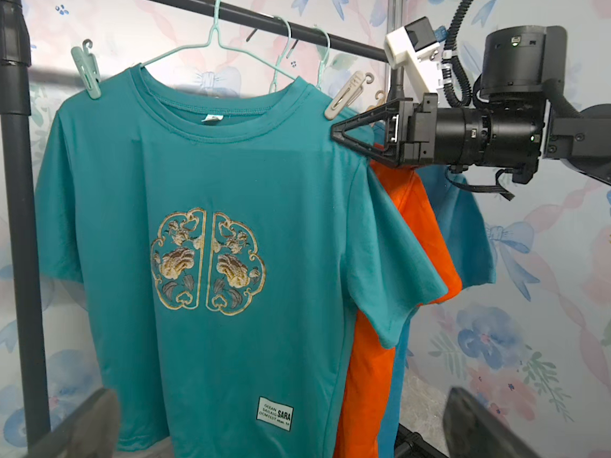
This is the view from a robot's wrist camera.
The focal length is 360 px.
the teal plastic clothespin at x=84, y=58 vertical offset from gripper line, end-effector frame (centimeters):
up by 3.6
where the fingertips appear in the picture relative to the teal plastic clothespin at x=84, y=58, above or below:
below
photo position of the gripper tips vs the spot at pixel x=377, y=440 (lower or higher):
higher
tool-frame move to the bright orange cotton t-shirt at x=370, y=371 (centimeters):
right by 10.8, down by 29.0, forward by 24.2
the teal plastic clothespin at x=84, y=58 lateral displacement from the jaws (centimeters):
left by 22.3
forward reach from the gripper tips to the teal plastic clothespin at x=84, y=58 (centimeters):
36.5
